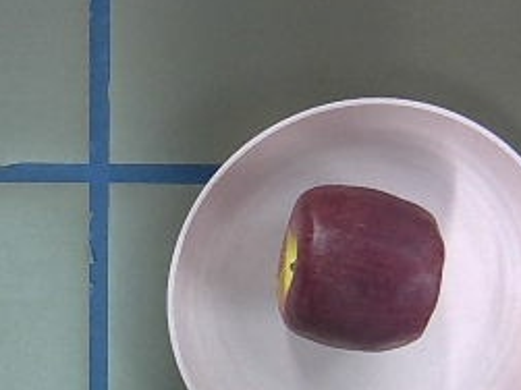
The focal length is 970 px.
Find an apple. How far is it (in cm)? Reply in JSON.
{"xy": [364, 249], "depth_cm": 42.1}
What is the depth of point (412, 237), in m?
0.42
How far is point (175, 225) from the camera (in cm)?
49.8
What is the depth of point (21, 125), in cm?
48.8
